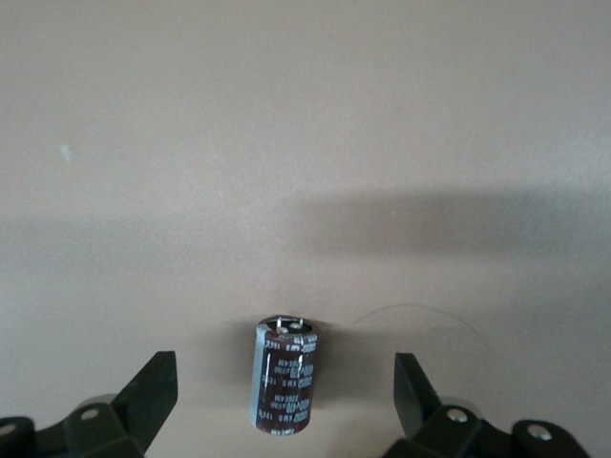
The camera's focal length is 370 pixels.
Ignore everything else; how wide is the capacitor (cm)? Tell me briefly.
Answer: 2.8 centimetres
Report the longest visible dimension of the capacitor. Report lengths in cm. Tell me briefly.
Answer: About 5.3 centimetres.
